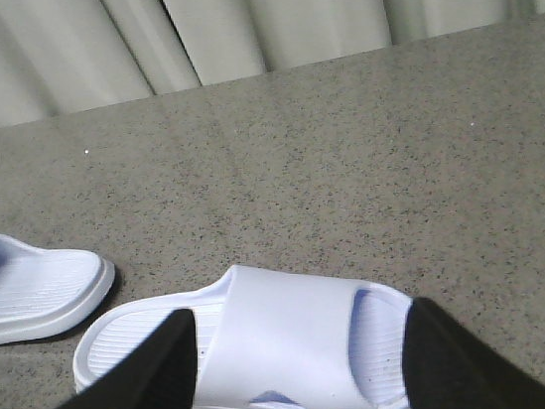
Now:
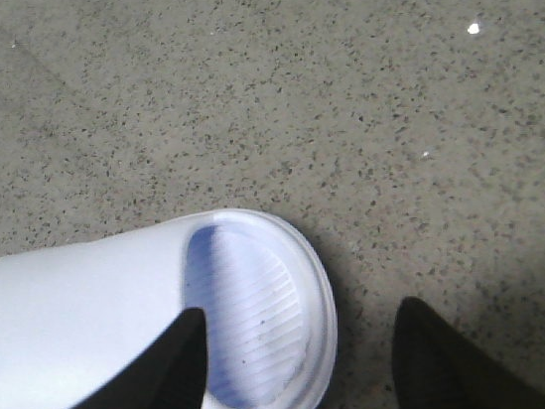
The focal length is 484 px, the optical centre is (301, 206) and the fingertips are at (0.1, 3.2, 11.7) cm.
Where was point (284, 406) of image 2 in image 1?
out of view
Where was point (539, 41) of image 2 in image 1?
out of view
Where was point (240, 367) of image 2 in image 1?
[368, 383]
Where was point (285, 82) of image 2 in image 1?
[431, 217]
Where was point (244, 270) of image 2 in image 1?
[383, 325]
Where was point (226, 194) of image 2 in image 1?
[372, 276]
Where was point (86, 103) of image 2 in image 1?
[283, 187]
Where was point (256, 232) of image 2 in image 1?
[397, 303]
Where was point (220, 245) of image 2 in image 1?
[368, 305]
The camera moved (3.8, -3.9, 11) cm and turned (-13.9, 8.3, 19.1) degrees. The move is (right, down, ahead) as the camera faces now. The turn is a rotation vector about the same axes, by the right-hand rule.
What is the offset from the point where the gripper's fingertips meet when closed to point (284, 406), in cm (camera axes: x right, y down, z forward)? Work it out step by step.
In image 1: out of view, so can't triangulate
Depth by eye ≈ 16.1 cm
Right of the camera = (x − centre x) × depth / focal length = (284 − 301) × 16.1 / 484 = -0.6 cm
Down from the camera = (y − centre y) × depth / focal length = (406 − 206) × 16.1 / 484 = 6.7 cm
From the fingertips = (right, down, depth) − fingertips = (-0.6, 6.7, 16.1) − (0.1, 3.2, 11.7) = (-0.7, 3.5, 4.4) cm
Between the fingers? no
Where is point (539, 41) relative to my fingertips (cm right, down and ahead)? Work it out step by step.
In image 1: out of view, so can't triangulate
Depth by eye ≈ 21.4 cm
Right of the camera ≈ 10.4 cm
Down from the camera ≈ -7.2 cm
From the fingertips = (right, down, depth) − fingertips = (10.4, -7.2, 21.4) − (0.1, 3.2, 11.7) = (10.3, -10.4, 9.7) cm
Between the fingers? no
